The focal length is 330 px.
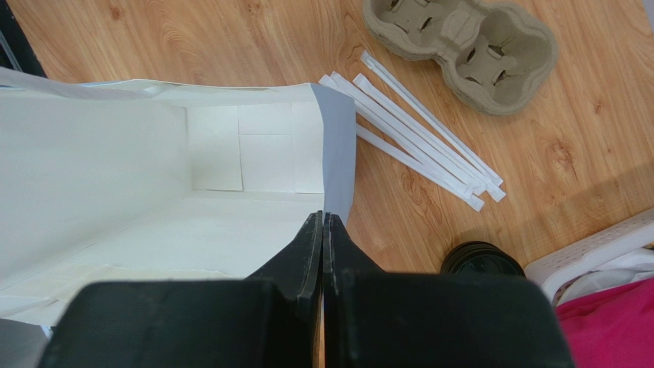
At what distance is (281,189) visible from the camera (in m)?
0.396

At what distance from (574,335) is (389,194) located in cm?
24.8

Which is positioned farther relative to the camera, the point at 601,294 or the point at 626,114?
the point at 626,114

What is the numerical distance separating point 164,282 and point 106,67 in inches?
19.10

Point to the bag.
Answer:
(154, 191)

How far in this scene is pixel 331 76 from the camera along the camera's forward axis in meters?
0.406

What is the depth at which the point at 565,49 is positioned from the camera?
0.403 m

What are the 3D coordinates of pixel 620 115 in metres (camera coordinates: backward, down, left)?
(-0.411, -0.084, -0.375)

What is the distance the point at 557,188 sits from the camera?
1.384 ft

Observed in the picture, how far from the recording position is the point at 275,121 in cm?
36.6

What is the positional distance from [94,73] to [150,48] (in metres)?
0.080

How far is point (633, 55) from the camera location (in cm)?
40.3

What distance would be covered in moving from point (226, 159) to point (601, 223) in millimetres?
485

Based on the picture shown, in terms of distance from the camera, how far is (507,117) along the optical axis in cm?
41.3

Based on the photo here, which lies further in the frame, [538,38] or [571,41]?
[571,41]

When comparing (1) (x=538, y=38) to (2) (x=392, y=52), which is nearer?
(1) (x=538, y=38)

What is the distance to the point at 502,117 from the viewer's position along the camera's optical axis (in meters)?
0.414

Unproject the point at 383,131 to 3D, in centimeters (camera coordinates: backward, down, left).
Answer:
(-41.4, -6.5, -7.7)
